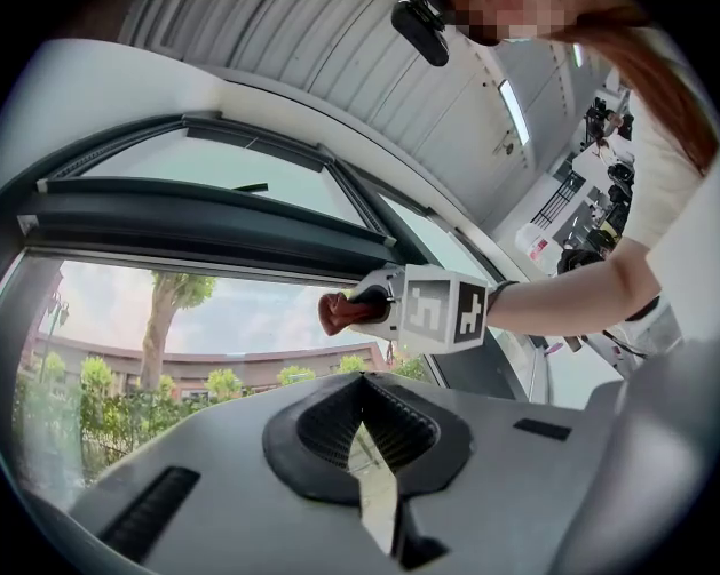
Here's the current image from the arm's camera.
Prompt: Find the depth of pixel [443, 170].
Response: 212.3 centimetres

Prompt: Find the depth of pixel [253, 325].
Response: 25.6 centimetres

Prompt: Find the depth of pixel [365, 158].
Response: 150.8 centimetres

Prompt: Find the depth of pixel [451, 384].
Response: 30.4 centimetres

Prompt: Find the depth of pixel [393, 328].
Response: 22.7 centimetres

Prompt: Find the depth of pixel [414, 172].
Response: 178.5 centimetres

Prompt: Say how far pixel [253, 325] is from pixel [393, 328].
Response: 22.2 centimetres

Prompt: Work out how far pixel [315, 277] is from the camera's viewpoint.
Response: 34.1 centimetres

